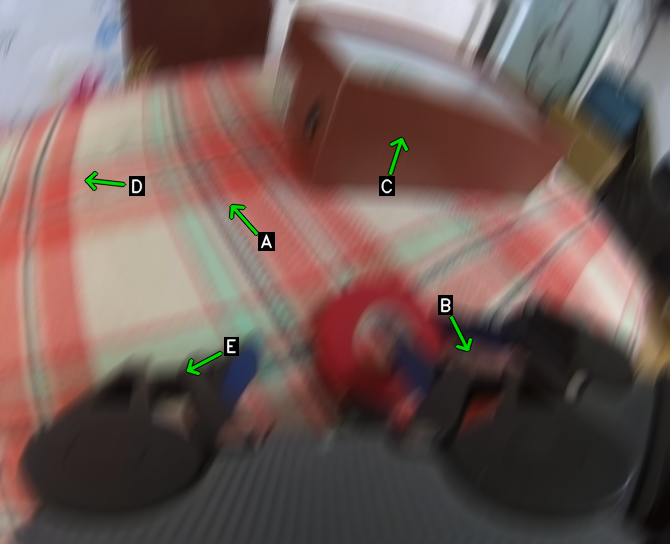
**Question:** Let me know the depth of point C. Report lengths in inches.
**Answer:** 8.0

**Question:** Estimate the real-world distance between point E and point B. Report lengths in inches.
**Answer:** 6.7

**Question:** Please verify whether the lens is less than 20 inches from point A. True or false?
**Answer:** true

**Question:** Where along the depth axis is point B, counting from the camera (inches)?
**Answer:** 7.3

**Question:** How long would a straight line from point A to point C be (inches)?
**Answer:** 5.1

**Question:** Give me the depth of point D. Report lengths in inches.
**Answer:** 7.7

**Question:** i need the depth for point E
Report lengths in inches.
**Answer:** 3.4

